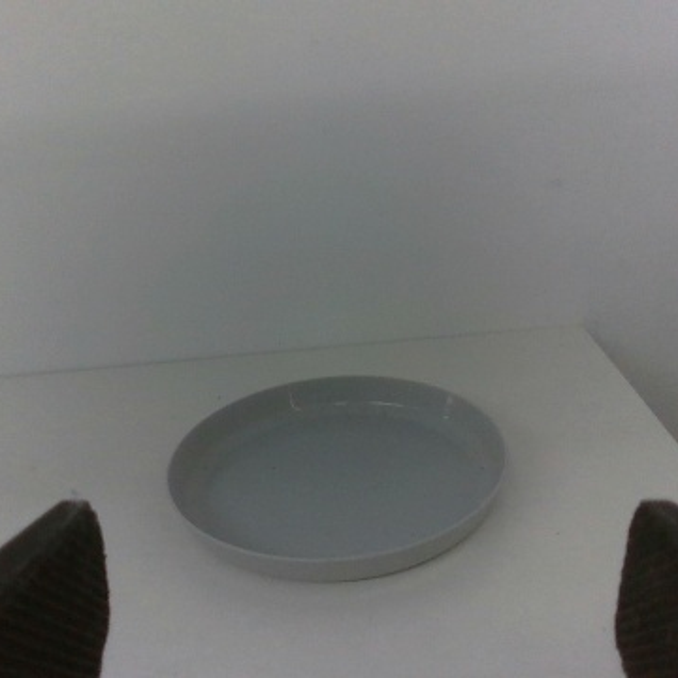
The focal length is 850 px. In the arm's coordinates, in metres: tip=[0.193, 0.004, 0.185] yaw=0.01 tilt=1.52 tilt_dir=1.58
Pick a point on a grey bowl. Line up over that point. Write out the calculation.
Grey bowl: pixel (338, 468)
Going straight down, the gripper lands: below the picture
Gap right in the picture ≈ -0.005 m
Gap up in the picture ≈ 0.328 m
Picture right, in the arm's axes = (cos(yaw), sin(yaw)) = (cos(0.01), sin(0.01)) = (1.000, 0.010)
Picture up, in the arm's axes = (-sin(yaw), cos(yaw)) = (-0.010, 1.000)
Move = gap right × picture right + gap up × picture up = -0.005 × (1.000, 0.010) + 0.328 × (-0.010, 1.000) = (-0.008, 0.328) m
Goal = tip + move = (0.193, 0.004) + (-0.008, 0.328) = (0.185, 0.332) m
Length of the move = √((-0.008)² + 0.328²) = 0.328 m
Already lined up (within 0.02 m)? 0.328 ≥ 0.02, so no
